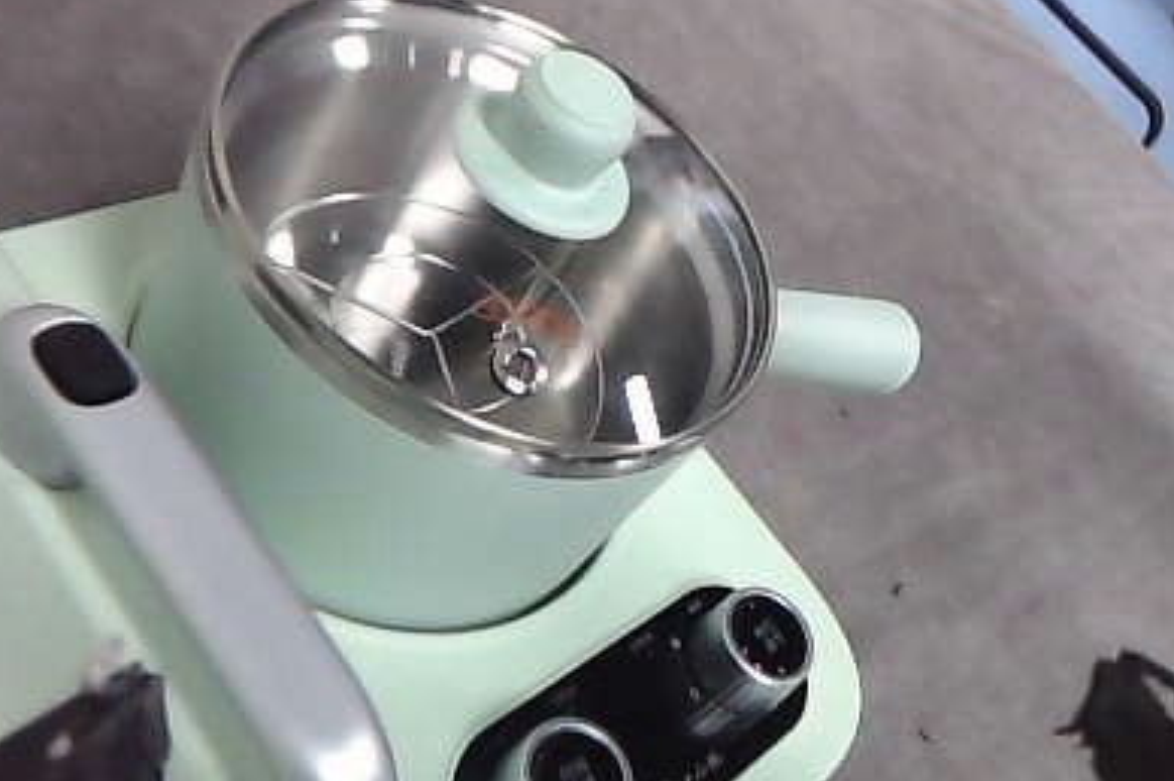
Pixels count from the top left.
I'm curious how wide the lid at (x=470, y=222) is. Somewhere near 0.102 metres.
